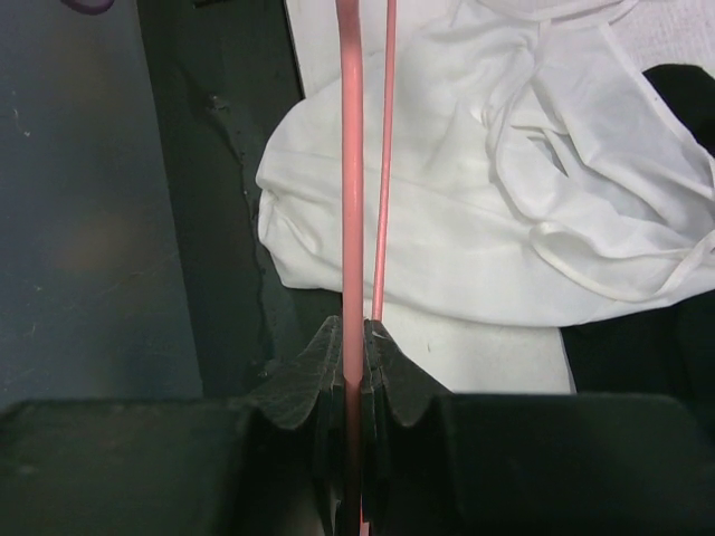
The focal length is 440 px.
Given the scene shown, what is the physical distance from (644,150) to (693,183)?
44 millimetres

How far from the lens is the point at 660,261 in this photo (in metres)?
0.286

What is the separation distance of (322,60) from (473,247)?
20.1 centimetres

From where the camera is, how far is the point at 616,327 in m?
0.304

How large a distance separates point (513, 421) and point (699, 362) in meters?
0.325

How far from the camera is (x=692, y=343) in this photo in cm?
27.8

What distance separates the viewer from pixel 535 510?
0.092ft

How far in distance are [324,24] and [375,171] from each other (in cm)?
14.2

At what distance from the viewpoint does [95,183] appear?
39.7 centimetres

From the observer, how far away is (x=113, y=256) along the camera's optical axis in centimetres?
39.0

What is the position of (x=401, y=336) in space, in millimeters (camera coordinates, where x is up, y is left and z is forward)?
(-55, -36, 344)

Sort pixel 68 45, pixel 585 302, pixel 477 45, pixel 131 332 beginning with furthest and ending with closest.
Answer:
pixel 68 45 > pixel 131 332 > pixel 477 45 > pixel 585 302

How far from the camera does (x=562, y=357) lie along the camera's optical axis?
32.3 centimetres

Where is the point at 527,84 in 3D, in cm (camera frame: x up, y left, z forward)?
(14.2, -13.4, 33.9)

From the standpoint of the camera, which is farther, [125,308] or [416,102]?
[125,308]

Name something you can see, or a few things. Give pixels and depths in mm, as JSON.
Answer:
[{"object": "bar", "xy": [351, 168], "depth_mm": 109}]

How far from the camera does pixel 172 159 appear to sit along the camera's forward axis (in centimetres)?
38.4
